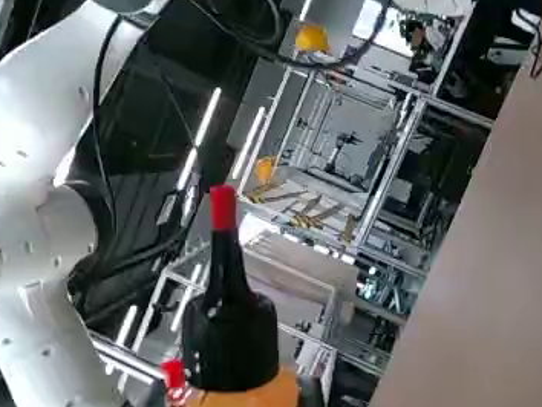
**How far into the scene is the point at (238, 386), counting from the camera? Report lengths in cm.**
12.5

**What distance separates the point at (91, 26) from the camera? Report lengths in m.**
0.519

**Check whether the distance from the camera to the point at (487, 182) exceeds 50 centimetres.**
Yep

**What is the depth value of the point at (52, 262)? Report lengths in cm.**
59.8

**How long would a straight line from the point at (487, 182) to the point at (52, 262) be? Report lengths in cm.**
76.9

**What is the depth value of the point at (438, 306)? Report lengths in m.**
1.037

